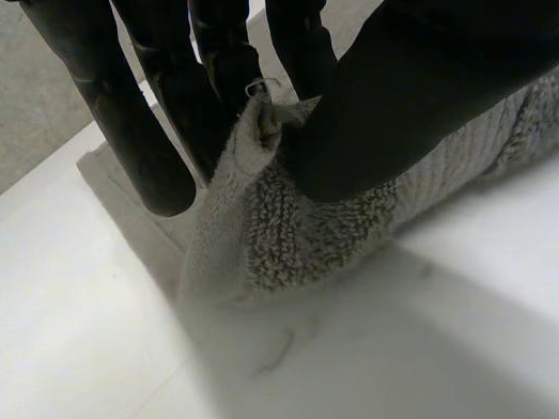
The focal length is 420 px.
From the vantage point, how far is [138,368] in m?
0.187

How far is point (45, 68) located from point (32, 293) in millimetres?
398

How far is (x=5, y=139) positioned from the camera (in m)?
0.567

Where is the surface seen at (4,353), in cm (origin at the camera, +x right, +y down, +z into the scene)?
(-16.8, 8.8, 25.4)

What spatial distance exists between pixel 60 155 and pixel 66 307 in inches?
14.59

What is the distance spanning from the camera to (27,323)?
0.267 m

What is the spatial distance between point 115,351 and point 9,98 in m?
0.501

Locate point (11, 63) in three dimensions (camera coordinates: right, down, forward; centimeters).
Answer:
(-35.2, -19.2, 54.5)

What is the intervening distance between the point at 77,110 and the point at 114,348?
49.6cm

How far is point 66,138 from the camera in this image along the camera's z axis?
23.71 inches

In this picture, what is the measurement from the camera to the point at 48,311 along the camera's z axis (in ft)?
0.866

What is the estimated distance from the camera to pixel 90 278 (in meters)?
0.266

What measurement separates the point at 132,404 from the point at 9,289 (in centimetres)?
20.9

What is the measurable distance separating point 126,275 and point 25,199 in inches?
12.75

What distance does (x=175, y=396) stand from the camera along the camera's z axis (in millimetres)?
166

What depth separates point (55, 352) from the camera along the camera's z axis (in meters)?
0.227

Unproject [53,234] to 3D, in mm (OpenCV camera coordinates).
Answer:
(-191, 21, 354)

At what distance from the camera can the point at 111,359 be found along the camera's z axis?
0.199m
